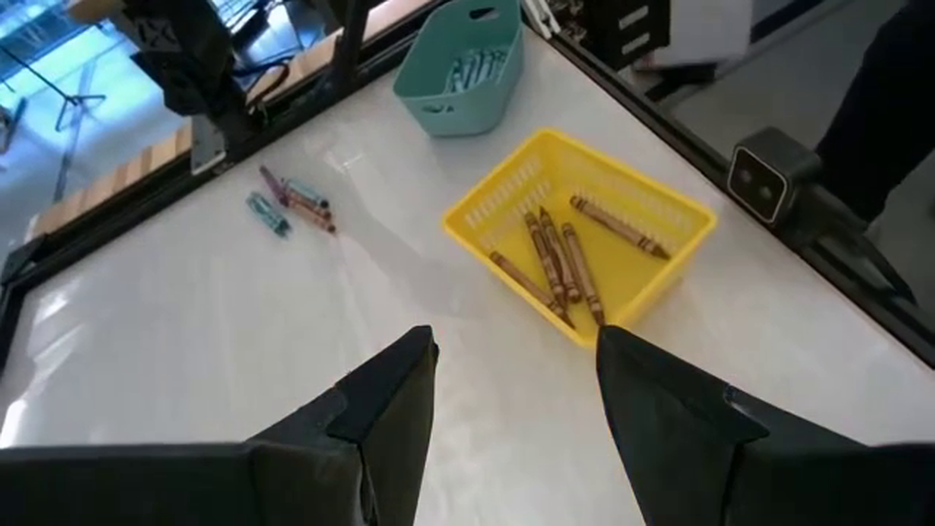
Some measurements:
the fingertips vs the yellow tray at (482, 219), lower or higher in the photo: lower
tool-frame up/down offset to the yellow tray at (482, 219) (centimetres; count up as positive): -4
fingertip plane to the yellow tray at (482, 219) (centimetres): 26
